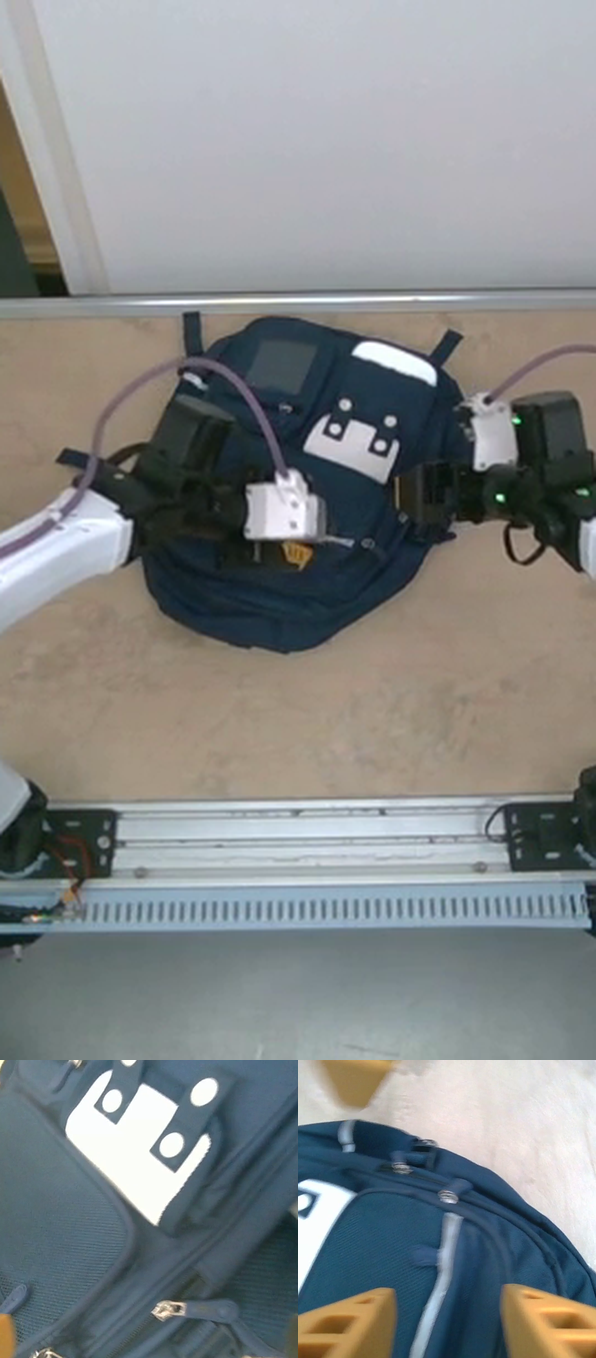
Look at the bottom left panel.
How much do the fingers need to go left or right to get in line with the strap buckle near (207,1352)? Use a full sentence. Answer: In the left-right direction, the strap buckle near (207,1352) is displaced from the claw by 1.3 in right.
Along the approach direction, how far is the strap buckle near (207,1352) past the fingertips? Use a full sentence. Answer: The gripper's remaining advance to be level with the strap buckle near (207,1352) is 1.9 in.
